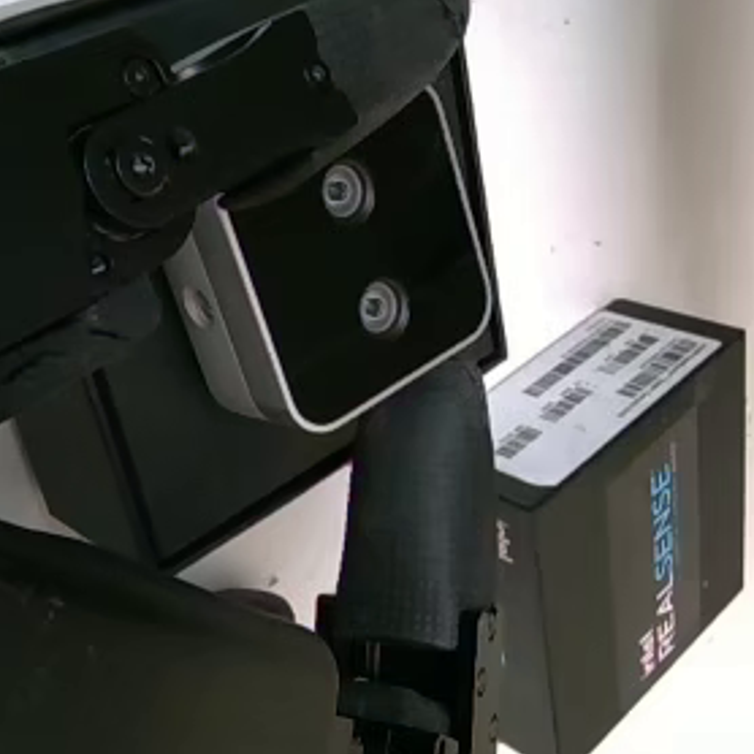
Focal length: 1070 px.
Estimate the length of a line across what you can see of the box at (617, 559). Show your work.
Real size ≈ 10.0 cm
Edge pixels: (617, 302), (617, 722)
Size in pixels = 722 - 302 = 420 px
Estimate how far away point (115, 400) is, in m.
0.142
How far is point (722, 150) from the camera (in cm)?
28.4
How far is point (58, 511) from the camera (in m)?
0.176
